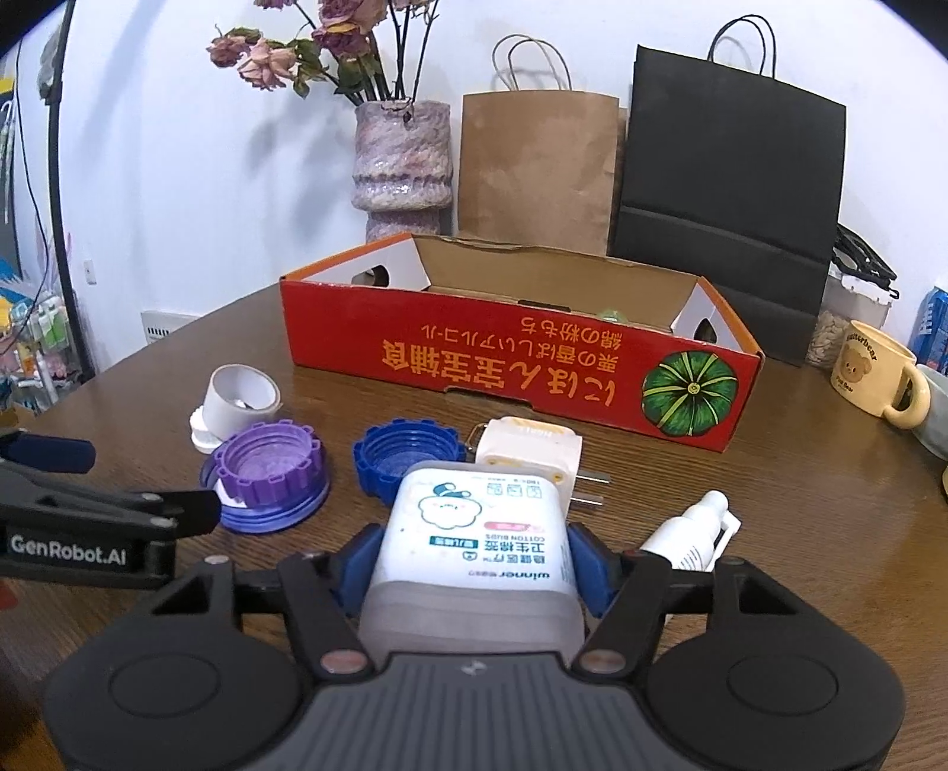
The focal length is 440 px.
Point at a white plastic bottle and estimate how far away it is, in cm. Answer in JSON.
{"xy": [475, 563], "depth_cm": 11.3}
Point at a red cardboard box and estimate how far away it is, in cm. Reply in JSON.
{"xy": [439, 314], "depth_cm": 26.1}
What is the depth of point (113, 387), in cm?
29.0
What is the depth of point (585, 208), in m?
0.457
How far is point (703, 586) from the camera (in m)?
0.081
